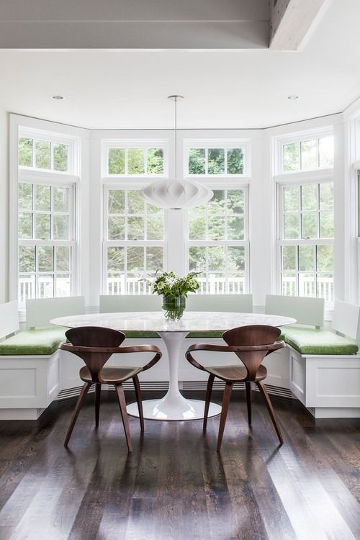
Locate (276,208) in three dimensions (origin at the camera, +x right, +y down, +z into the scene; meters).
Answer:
(1.08, -0.69, 5.68)

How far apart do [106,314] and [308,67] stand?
8.61 feet

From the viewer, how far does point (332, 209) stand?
208 inches

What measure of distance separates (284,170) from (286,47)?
90.3 inches

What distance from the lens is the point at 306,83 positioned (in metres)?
4.22

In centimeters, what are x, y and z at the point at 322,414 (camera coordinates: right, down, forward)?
(115, 116, 409)

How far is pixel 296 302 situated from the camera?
5.16 meters

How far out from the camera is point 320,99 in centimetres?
466

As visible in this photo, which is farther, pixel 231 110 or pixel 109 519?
pixel 231 110

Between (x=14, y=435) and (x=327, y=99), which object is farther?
(x=327, y=99)

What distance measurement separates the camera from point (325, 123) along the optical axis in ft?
17.0

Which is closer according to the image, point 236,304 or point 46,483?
point 46,483

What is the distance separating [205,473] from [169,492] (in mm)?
329

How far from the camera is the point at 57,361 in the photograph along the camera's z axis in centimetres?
451

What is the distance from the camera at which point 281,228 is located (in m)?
5.68

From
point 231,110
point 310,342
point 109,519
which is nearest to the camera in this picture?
point 109,519

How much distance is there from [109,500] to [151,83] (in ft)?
10.5

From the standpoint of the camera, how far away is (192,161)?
582 cm

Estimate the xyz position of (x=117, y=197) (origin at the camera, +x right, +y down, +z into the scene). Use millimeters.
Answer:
(-714, -830, 5824)

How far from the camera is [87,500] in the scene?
2609mm

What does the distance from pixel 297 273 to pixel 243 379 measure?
239 cm

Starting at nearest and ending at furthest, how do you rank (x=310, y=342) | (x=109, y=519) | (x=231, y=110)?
(x=109, y=519)
(x=310, y=342)
(x=231, y=110)

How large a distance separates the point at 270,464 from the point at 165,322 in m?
1.33
